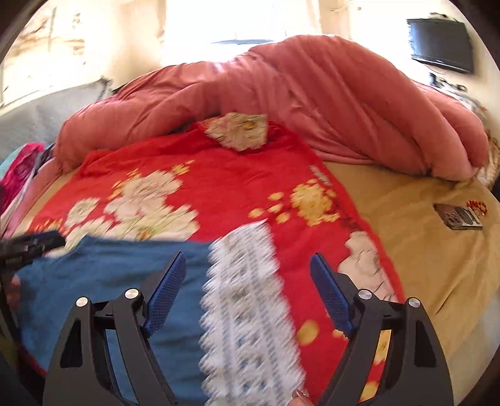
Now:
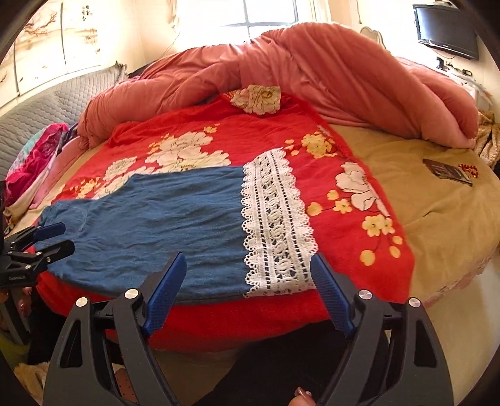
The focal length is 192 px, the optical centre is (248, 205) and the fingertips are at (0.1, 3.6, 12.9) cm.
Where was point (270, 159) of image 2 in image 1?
[246, 245]
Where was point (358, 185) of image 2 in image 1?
[369, 278]
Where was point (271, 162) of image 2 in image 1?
[247, 250]
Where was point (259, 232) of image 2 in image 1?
[222, 372]
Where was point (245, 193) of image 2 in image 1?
[206, 304]
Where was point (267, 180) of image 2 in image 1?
[238, 289]
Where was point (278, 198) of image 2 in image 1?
[254, 326]
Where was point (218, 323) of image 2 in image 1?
out of view
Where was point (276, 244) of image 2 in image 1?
[246, 391]
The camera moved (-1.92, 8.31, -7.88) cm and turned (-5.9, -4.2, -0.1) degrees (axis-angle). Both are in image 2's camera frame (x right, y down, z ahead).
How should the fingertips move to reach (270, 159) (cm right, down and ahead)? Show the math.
Same point in image 1: (246, 245)
Lens distortion: small
With the camera's turn undone = (246, 245) rotated by (5.9, 4.2, 0.1) degrees = (260, 225)
Parallax in y = 225 - 159 = 66 px
Pixels from centre = 225 - 205 = 20 px
Depth = (focal length * move down - pixels from centre * move ahead) / parallax = (192 * 8.31 - 20 * (-7.88)) / 66 = (1595.52 - (-157.6)) / 66 = 1753.12 / 66 = 26.6 cm
Right of the camera = (x - centre x) * depth / focal length = (270 - 248) * 26.6 / 192 = 3.0 cm
Down from the camera = (y - centre y) * depth / focal length = (159 - 205) * 26.6 / 192 = -6.4 cm
Offset = (right, down, depth) - fingertips = (3.0, -6.4, 26.6) - (0.1, 3.6, 12.9) = (2.9, -10.0, 13.7) cm
Would closing now pinch that exact spot? no
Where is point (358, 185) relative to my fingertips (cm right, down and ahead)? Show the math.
Same point in image 1: (369, 278)
Lens distortion: too large to triangulate
Depth ≈ 22.8 cm
Right of the camera ≈ 14.8 cm
Down from the camera ≈ -2.7 cm
Offset = (right, down, depth) - fingertips = (14.8, -2.7, 22.8) - (0.1, 3.6, 12.9) = (14.7, -6.3, 9.9) cm
Would closing now pinch that exact spot? no
